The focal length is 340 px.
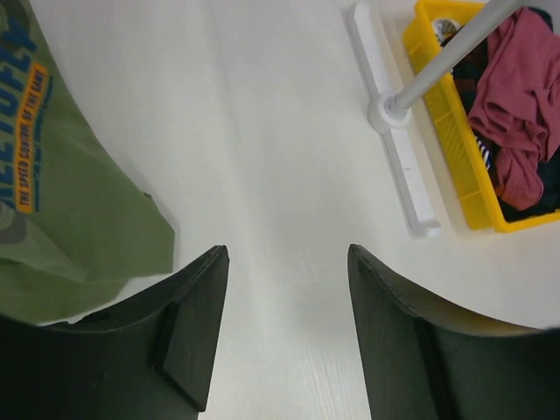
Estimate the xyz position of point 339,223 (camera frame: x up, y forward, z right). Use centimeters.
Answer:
(-1.6, 43.6, 6.9)

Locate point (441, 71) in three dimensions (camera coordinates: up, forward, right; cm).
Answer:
(16.0, 38.9, 18.0)

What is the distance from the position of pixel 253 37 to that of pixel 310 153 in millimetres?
185

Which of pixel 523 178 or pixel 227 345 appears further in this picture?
pixel 523 178

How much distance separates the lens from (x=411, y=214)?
1.513ft

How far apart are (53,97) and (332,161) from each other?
31.6 cm

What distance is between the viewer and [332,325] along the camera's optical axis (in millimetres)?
398

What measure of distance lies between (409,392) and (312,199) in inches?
14.31

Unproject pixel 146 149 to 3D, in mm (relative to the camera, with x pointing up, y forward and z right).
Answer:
(70, 386, -157)

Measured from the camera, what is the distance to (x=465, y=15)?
562mm

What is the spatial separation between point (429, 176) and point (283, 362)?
1.092 ft

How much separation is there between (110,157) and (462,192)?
0.467 metres

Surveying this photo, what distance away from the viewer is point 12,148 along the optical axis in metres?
0.275

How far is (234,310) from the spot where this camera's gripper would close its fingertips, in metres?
0.243

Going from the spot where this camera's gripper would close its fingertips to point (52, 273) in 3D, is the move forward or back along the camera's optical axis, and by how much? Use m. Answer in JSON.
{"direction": "forward", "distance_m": 0.119}

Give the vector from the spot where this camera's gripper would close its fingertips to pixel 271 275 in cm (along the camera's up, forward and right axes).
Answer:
(-5.5, 24.2, -1.6)

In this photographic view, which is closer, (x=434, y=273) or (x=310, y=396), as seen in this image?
(x=310, y=396)

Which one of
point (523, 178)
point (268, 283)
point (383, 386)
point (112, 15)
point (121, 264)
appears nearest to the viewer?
point (383, 386)

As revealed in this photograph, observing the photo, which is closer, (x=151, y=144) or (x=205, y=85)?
(x=151, y=144)

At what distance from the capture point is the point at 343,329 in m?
0.400

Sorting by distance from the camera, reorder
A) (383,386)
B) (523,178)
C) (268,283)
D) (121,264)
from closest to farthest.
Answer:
(383,386) → (121,264) → (268,283) → (523,178)

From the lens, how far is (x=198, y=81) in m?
0.429

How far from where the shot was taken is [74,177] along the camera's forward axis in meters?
0.310

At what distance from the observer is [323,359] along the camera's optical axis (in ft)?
1.258

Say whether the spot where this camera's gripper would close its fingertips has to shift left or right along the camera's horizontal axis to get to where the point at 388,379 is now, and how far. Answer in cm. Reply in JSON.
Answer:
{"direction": "right", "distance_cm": 2.6}

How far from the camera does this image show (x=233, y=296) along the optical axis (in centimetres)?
37.2

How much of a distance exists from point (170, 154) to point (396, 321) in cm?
36.1
